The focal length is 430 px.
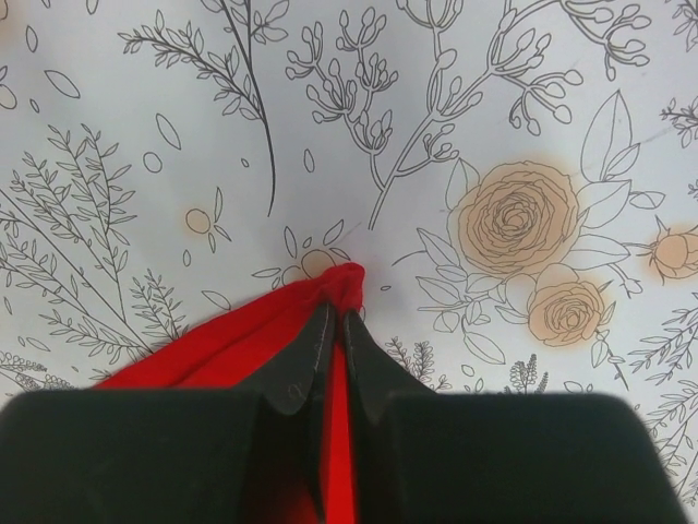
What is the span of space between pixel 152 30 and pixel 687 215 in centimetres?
16.9

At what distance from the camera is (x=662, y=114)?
12.1 centimetres

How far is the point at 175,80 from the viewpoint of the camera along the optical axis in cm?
12.2

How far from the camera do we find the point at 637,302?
0.479 ft

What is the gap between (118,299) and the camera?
0.503 ft

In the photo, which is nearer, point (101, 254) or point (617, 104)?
point (617, 104)

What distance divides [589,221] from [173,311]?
0.472 ft

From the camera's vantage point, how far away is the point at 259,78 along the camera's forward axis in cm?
12.0

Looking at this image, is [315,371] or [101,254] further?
[101,254]

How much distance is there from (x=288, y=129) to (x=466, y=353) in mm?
100

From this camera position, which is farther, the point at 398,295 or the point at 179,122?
the point at 398,295

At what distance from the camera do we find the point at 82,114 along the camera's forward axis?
0.126m

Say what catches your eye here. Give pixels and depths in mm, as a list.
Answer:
- red cloth (333, 293): 146 mm

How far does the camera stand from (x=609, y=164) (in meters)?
0.127

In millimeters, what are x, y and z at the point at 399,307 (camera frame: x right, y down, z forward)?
(21, 14, 150)

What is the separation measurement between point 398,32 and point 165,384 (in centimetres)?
14.7

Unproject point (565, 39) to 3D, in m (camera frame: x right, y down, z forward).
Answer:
(0.060, -0.061, 0.114)

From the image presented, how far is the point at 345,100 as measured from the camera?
0.122 metres
